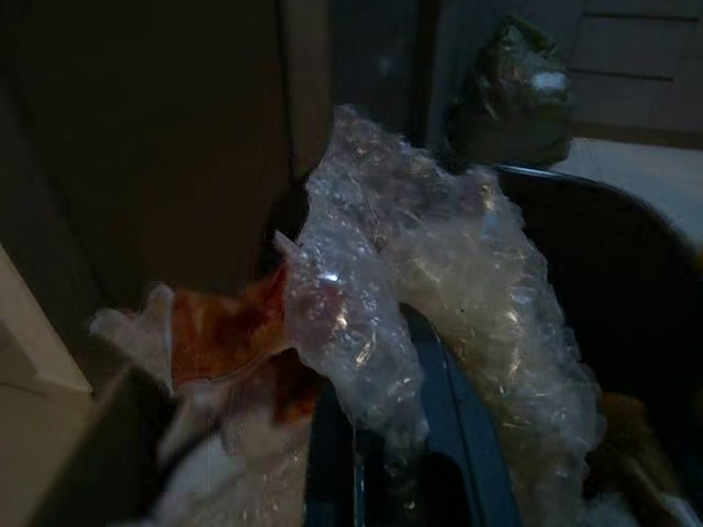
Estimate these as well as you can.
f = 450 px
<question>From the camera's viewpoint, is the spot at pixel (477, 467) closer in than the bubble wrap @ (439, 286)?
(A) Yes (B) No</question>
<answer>A</answer>
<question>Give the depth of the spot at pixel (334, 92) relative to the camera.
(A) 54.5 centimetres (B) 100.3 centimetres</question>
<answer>A</answer>
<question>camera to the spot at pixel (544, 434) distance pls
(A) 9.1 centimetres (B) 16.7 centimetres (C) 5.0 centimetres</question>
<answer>A</answer>
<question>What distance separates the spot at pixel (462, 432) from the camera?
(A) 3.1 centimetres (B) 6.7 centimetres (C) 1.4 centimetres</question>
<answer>B</answer>
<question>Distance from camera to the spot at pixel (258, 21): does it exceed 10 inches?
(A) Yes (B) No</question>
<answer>A</answer>
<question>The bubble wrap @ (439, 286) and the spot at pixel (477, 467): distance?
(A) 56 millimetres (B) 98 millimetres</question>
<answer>A</answer>
